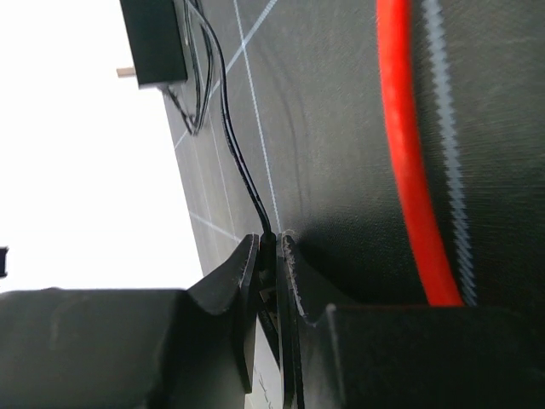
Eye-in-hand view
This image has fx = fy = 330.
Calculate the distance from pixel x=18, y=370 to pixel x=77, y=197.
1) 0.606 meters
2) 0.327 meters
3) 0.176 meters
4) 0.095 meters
1
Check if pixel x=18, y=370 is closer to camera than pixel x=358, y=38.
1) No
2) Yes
2
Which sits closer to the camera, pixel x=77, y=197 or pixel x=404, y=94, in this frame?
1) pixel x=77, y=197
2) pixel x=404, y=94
2
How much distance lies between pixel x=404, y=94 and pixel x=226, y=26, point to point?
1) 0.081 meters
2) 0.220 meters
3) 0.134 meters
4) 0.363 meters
3
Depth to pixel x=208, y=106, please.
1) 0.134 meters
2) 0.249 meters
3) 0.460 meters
2
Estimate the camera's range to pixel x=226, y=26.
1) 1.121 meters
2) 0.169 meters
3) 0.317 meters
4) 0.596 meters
2
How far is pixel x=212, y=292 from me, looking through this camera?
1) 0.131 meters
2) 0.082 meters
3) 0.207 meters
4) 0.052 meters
2
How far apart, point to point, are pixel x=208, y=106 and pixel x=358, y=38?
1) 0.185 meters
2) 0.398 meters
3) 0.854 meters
1
